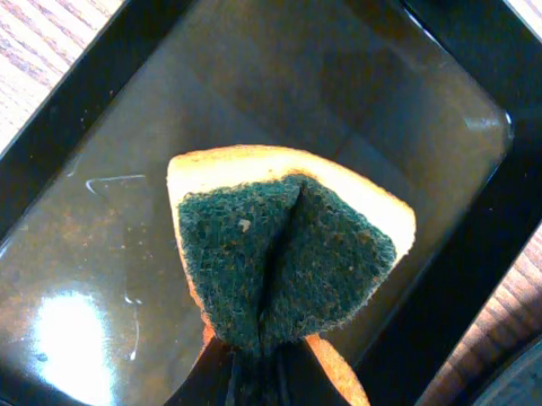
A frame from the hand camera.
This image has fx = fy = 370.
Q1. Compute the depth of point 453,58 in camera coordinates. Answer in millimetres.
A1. ~193 millimetres

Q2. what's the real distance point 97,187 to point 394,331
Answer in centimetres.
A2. ~16.0 centimetres

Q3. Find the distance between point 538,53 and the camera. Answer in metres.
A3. ~0.163 metres

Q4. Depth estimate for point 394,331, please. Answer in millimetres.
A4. ~190 millimetres

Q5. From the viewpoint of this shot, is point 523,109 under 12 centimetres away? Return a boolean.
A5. false

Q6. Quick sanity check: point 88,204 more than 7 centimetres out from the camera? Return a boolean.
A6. true

